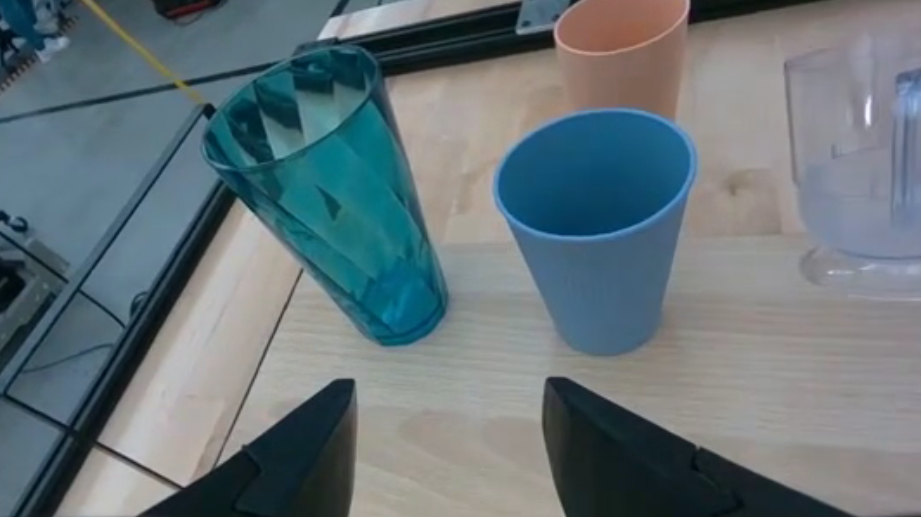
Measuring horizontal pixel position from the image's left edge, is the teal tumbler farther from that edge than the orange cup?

no

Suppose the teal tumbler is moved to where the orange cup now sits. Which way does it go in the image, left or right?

right

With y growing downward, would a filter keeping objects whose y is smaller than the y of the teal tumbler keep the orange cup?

yes

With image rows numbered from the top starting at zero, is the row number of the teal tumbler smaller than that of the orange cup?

no

